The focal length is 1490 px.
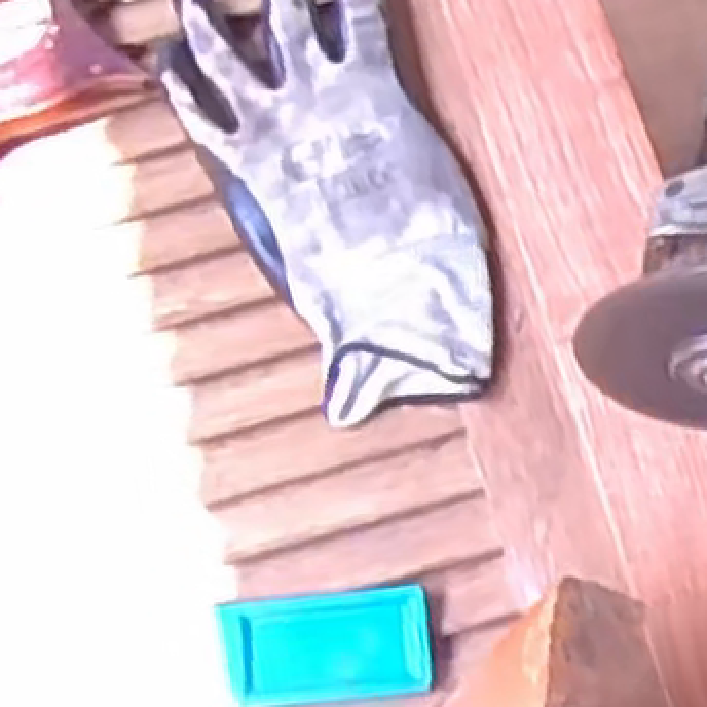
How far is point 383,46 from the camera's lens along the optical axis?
61.1 cm

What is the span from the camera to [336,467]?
612mm

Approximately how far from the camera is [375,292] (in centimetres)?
60.5

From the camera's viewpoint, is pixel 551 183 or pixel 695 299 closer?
pixel 695 299

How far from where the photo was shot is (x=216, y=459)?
2.030ft

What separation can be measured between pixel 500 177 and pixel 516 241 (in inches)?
1.13

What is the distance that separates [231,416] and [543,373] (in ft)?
0.43

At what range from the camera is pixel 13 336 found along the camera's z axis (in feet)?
2.12

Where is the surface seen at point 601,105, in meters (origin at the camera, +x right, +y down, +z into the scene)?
(0.104, -0.104, 0.614)

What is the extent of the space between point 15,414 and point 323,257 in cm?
14.7

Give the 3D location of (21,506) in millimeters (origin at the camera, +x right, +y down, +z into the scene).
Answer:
(-137, 63, 636)

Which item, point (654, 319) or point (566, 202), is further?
point (566, 202)

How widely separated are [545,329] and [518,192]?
5.8 cm

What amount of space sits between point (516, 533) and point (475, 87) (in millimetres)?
188

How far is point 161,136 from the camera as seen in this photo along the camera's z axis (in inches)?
25.35

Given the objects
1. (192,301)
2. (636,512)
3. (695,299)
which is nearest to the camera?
(695,299)

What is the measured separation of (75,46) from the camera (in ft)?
2.10

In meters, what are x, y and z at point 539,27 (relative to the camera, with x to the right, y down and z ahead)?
(0.079, -0.139, 0.625)

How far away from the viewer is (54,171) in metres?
0.66

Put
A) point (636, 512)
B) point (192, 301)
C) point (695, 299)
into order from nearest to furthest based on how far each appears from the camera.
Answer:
point (695, 299) < point (636, 512) < point (192, 301)

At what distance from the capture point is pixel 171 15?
0.66m

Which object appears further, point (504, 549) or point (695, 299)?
point (504, 549)

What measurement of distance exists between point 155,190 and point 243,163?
0.05 metres
